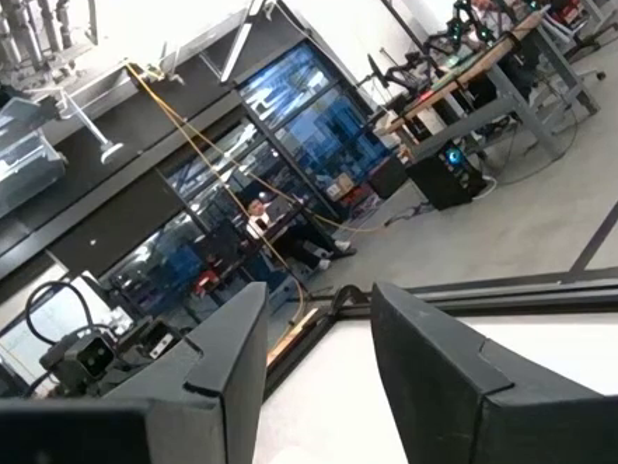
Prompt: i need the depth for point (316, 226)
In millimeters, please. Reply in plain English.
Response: From where the picture was taken, point (316, 226) is about 4812 mm away.

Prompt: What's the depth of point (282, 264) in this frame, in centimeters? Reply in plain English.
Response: Relative to the camera, point (282, 264) sits at a depth of 476.1 cm.

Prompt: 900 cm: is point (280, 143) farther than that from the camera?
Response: no

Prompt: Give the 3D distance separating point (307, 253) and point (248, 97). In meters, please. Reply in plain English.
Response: Taking depth into account, point (307, 253) and point (248, 97) are 1.748 m apart.

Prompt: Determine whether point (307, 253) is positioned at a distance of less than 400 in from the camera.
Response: yes

